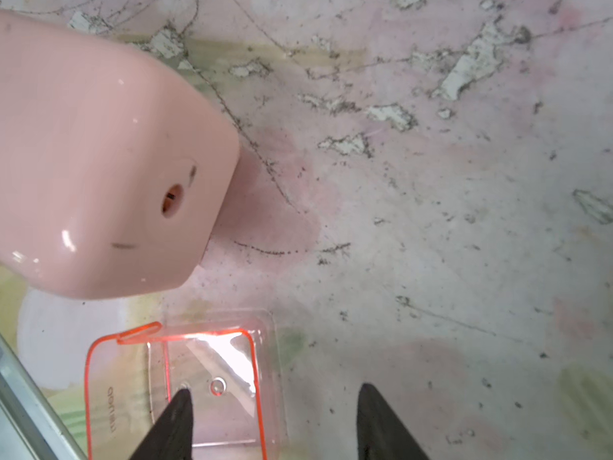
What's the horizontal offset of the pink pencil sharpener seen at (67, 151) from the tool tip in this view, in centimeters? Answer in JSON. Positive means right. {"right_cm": -4.1}
